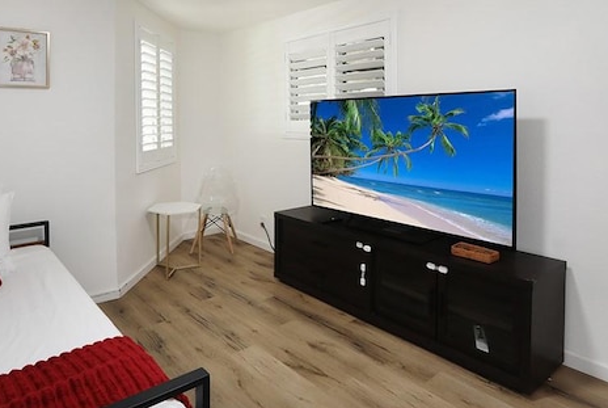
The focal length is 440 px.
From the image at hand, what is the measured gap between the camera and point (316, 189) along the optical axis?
3.68 metres

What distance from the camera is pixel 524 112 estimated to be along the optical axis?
8.84 ft

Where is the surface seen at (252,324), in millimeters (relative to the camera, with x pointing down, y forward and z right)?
(823, 3062, -360)

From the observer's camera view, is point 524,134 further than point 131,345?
Yes

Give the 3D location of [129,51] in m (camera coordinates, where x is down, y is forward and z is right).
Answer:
(-1.23, 3.45, -1.41)

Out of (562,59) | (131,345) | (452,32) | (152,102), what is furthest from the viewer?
(152,102)

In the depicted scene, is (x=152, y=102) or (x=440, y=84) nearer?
(x=440, y=84)

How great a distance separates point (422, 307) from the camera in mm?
2763

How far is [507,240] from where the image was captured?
2537 millimetres

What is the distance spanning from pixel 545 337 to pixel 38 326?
2.47 meters

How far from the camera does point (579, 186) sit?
2.54m

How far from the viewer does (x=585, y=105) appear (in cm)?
247

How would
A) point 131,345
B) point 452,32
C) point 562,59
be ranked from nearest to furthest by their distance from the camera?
point 131,345, point 562,59, point 452,32

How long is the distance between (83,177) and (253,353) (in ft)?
5.90

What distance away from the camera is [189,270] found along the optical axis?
407 cm

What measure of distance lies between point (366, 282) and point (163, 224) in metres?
2.31

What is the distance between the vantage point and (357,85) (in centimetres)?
364

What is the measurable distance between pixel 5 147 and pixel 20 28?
2.65 ft

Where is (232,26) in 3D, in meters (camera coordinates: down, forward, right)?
(-1.87, 4.57, -0.76)

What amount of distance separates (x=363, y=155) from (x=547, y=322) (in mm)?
1518

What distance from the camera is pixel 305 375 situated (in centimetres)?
248

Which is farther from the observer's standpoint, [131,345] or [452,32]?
[452,32]

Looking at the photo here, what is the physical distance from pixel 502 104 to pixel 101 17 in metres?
2.77
